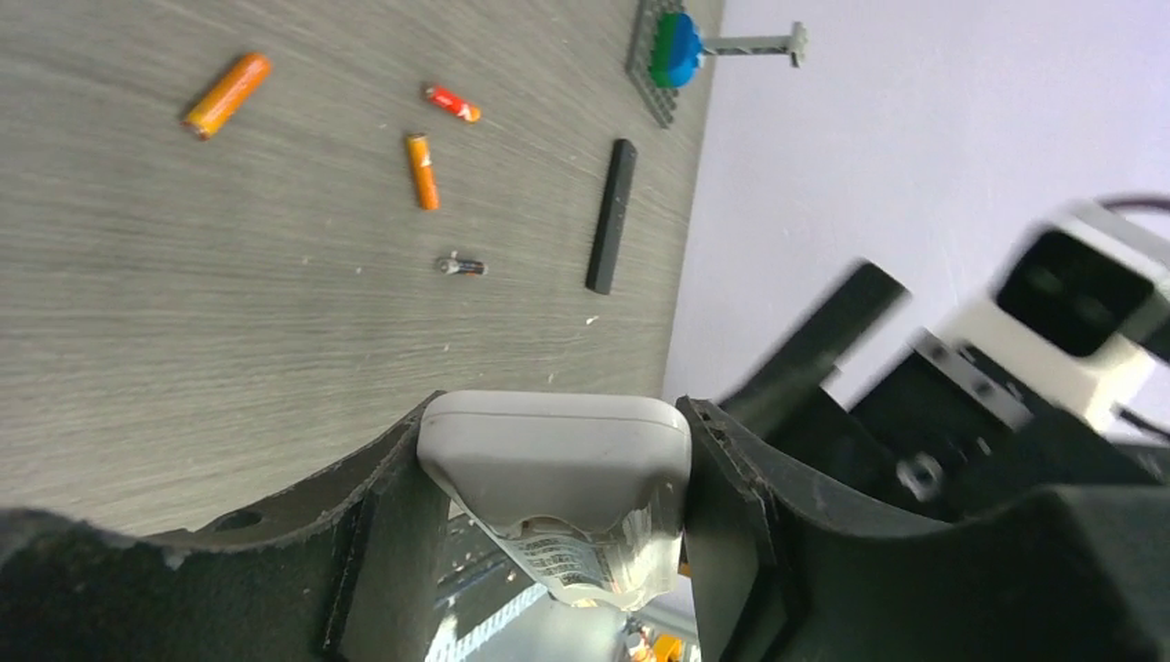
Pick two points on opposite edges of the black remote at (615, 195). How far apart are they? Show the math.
True size ≈ 15.0 cm
Edges: (596, 291), (627, 141)
Size in the image = √((627 - 596)² + (291 - 141)²) = 153 px
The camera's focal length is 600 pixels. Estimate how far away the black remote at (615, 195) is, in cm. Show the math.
Depth = focal length · true size / size in the image = 600 · 15.0 / 153 = 58.8 cm
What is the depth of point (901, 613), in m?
0.052
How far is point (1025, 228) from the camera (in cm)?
71.7
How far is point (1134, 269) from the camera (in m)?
0.185
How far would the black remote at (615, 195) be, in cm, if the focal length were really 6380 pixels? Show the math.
Depth = focal length · true size / size in the image = 6380 · 15.0 / 153 = 625.5 cm
